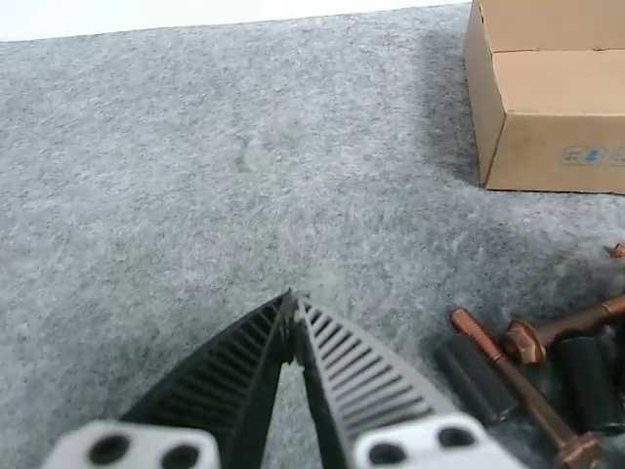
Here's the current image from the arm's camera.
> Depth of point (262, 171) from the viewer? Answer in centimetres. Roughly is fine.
28
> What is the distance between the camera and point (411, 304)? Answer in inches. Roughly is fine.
8
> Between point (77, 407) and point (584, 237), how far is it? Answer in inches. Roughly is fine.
10
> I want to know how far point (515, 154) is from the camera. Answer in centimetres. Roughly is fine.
23
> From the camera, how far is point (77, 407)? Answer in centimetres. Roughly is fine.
20
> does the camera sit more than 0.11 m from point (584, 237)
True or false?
true
